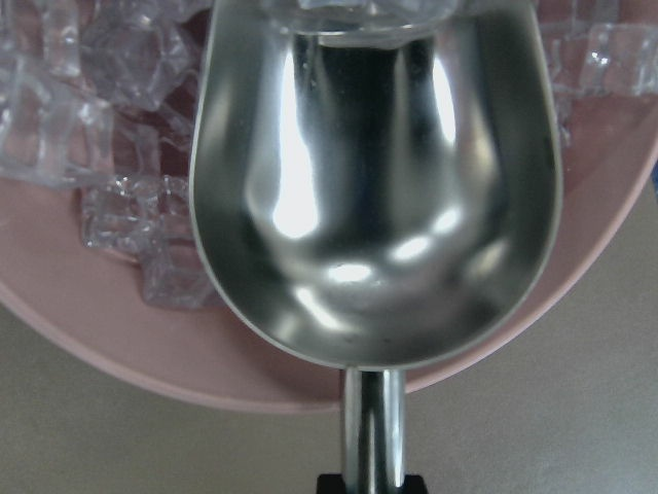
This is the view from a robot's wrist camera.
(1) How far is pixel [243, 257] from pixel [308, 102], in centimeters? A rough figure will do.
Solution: 5 cm.
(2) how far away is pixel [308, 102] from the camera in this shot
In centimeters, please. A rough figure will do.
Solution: 14 cm.
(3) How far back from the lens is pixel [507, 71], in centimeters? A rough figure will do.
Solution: 14 cm.
